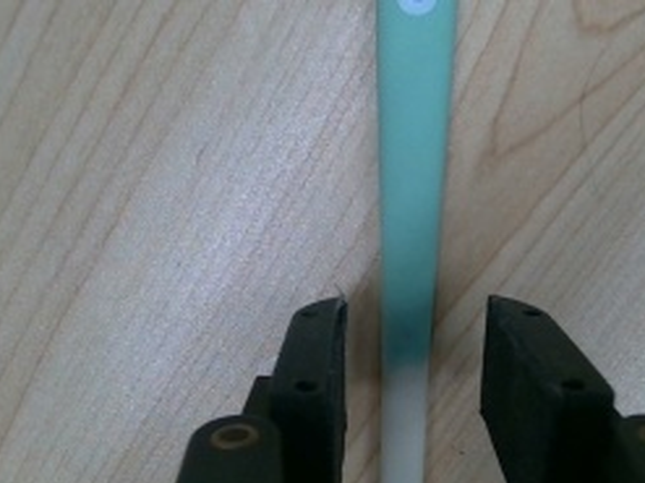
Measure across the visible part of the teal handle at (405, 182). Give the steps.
Real size ≈ 1.2 cm
Edges: (379, 182), (442, 182)
Size in the image = 442 − 379 = 63 px
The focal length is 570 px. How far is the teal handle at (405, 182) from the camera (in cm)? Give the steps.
Distance from the camera = focal length × real size ÷ size in the image = 570 × 1.2 ÷ 63 = 10.9 cm
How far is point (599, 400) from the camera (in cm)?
7.0
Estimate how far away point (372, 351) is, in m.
0.12
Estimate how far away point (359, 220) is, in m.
0.11
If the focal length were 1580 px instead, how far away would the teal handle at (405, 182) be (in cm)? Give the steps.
Distance from the camera = focal length × real size ÷ size in the image = 1580 × 1.2 ÷ 63 = 30.1 cm
